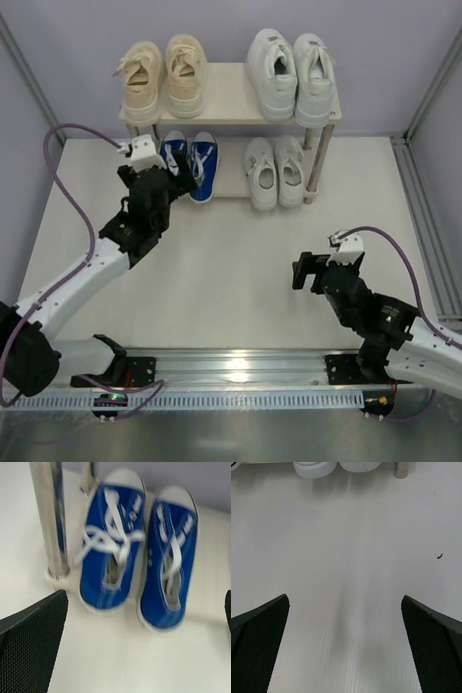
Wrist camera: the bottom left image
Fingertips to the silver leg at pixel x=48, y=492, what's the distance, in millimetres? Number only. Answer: 138
